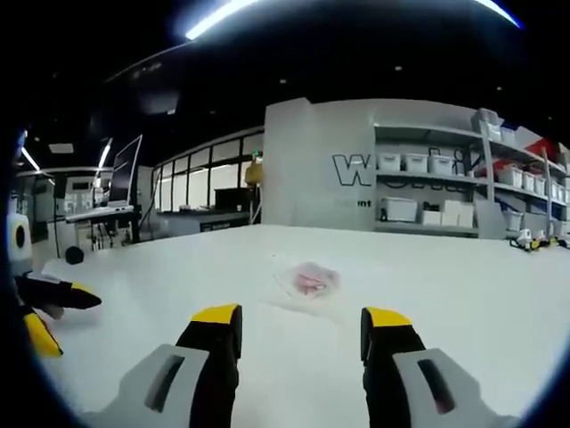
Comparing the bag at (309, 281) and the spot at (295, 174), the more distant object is the spot at (295, 174).
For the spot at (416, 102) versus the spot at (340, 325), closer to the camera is the spot at (340, 325).
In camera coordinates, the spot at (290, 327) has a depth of 0.191 metres.
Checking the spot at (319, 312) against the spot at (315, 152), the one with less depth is the spot at (319, 312).
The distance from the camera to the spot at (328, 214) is 2.772 metres.
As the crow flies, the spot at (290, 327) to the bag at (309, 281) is 0.095 metres.
